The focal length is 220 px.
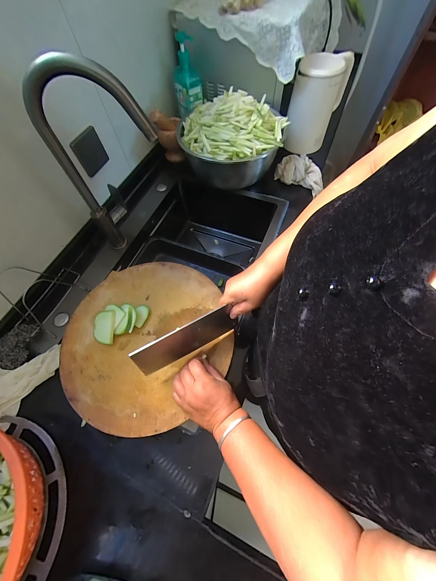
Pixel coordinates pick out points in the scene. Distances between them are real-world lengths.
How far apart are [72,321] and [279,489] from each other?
474mm

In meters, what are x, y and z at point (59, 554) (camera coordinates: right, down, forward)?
(-0.261, 0.434, 0.366)

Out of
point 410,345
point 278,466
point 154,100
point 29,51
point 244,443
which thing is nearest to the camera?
point 410,345

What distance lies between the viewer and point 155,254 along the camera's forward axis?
740 millimetres

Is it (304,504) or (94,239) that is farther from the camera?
(94,239)

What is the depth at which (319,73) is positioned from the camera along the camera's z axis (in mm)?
545

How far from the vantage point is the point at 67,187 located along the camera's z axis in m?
0.504

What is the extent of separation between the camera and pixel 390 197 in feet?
0.563

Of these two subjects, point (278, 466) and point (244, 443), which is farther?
point (244, 443)

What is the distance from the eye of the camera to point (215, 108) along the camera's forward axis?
22.57 inches

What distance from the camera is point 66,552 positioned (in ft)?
1.215

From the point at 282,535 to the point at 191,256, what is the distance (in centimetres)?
66.8

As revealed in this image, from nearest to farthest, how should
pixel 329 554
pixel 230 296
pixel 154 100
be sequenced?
pixel 329 554
pixel 230 296
pixel 154 100

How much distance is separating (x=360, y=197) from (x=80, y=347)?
0.519m

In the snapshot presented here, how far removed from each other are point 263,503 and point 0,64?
0.919 meters

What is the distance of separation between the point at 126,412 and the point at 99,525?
19.3 centimetres

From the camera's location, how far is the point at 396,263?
15.1 centimetres

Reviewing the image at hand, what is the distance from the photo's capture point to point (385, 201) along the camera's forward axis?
0.573ft

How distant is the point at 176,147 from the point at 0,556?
0.933 m

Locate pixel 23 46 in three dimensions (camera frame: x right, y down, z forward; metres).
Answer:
(-0.396, -0.496, 0.454)

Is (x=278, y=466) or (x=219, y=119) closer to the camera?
(x=278, y=466)

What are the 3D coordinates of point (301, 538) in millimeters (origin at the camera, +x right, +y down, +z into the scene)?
(81, 240, 216)

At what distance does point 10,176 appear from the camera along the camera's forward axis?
0.446 m
